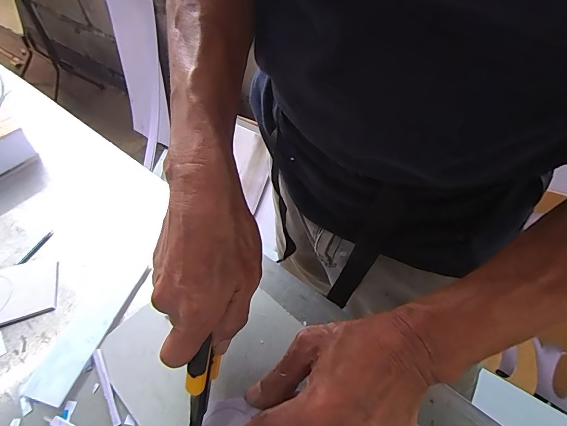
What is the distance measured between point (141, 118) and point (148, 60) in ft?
0.901

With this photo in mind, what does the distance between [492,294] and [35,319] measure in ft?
1.219

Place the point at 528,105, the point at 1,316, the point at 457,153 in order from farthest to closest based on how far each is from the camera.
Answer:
1. the point at 1,316
2. the point at 457,153
3. the point at 528,105

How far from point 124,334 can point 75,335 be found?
0.137 feet

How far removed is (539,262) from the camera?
8.91 inches

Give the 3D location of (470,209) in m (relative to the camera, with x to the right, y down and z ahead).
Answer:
(0.160, -0.003, 0.306)

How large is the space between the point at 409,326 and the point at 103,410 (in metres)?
0.236

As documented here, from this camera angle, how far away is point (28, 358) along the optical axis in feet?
0.976

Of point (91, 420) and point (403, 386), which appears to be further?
point (91, 420)

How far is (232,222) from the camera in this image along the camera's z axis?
226 millimetres

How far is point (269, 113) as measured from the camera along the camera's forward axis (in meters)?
0.393

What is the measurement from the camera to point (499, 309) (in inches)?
8.95

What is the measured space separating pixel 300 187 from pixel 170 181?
0.194 meters

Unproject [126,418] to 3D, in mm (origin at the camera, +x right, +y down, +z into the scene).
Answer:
(-117, 154, 267)

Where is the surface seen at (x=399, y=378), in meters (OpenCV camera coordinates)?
(0.075, 0.107, 0.231)

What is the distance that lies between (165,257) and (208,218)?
43mm

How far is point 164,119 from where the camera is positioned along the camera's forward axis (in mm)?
1493

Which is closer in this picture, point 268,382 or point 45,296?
point 268,382

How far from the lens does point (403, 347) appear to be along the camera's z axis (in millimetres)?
235

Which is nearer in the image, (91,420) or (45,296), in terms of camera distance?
(91,420)

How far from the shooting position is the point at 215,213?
224 mm

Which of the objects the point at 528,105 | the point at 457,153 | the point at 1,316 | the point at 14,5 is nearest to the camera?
the point at 528,105

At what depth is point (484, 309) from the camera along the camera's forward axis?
22.8 centimetres
